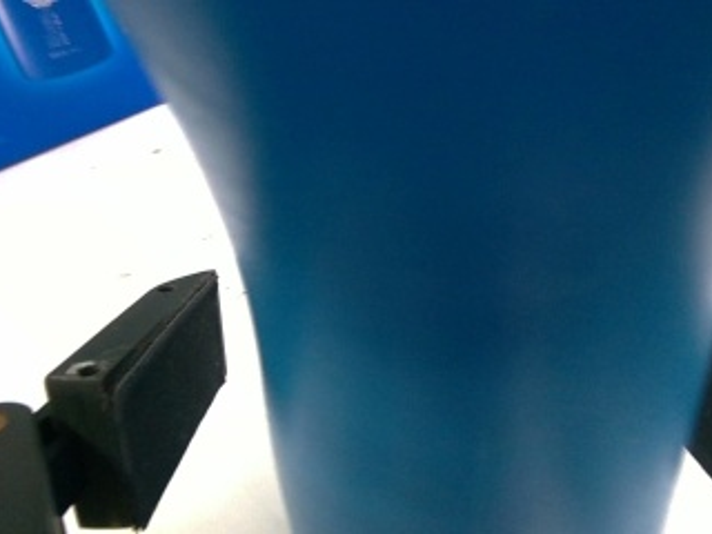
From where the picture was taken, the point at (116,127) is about 0.395 meters away.
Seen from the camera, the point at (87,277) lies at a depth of 0.238 meters.
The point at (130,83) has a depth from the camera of 0.399 meters.
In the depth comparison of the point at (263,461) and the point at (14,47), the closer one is the point at (263,461).
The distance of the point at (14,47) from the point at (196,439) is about 0.321 meters.
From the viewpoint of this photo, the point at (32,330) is 0.212 meters away.
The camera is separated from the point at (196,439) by 0.160 meters.
